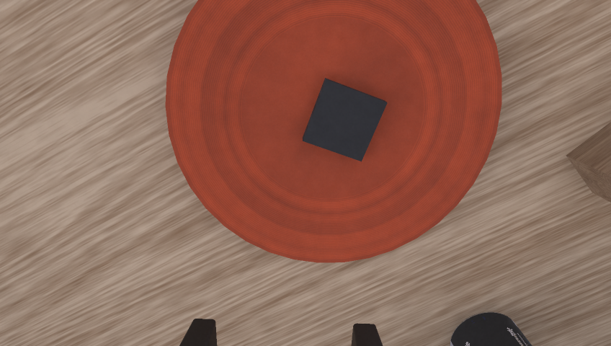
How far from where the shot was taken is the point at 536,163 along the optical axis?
316 mm

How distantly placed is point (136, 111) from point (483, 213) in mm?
295

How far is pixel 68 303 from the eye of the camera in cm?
34.7

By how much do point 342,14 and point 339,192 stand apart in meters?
0.135

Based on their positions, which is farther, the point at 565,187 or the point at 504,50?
the point at 565,187

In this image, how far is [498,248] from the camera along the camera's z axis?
343 millimetres

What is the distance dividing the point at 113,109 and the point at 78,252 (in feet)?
0.437

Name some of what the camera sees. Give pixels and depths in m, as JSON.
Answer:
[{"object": "tile", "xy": [344, 120], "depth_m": 0.284}, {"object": "plate", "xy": [270, 97], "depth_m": 0.286}]

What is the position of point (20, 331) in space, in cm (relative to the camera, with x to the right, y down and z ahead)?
(-26.5, 14.7, 35.6)

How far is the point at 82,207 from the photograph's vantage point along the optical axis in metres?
0.315

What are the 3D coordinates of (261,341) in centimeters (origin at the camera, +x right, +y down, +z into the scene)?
(-4.2, 16.2, 37.0)

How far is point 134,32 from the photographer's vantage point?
0.270m

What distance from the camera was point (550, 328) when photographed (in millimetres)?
377

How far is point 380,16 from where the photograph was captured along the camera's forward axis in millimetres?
267

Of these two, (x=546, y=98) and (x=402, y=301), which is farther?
(x=402, y=301)

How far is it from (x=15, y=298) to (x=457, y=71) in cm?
41.8

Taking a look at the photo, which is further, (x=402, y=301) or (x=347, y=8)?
(x=402, y=301)

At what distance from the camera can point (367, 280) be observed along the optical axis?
350mm
